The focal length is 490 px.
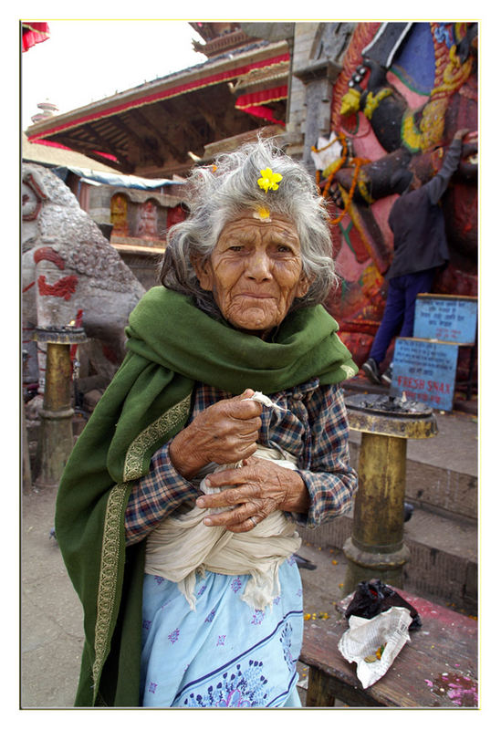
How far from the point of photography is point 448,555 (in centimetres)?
302

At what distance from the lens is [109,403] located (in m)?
1.20

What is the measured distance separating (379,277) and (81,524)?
588cm

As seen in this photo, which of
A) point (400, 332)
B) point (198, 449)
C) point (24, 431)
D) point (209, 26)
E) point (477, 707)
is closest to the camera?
point (198, 449)

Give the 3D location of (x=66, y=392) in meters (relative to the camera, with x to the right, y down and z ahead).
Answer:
(-1.77, 0.27, 4.66)

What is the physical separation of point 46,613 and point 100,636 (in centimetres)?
203

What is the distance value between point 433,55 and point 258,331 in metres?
5.92

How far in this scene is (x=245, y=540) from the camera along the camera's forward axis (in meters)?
1.21

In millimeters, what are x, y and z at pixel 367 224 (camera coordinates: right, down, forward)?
(1569, -1893, 6535)

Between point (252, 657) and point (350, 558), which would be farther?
point (350, 558)

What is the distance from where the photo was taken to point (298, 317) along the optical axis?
1.37m

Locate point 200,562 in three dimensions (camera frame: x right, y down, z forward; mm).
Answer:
(-122, 479, 1181)

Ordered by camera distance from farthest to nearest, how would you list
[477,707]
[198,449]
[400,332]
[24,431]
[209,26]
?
[209,26] → [400,332] → [24,431] → [477,707] → [198,449]

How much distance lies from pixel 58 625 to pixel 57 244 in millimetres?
4276

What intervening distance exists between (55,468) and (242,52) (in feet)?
31.4

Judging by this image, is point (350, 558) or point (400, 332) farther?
point (400, 332)

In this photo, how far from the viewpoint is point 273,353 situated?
3.87 feet

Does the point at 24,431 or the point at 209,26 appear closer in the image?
the point at 24,431

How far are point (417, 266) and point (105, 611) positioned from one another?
17.1 feet

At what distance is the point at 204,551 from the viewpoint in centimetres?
118

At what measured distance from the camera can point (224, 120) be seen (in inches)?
518

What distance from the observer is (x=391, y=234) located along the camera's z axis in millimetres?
6285

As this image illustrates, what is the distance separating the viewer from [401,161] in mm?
6039
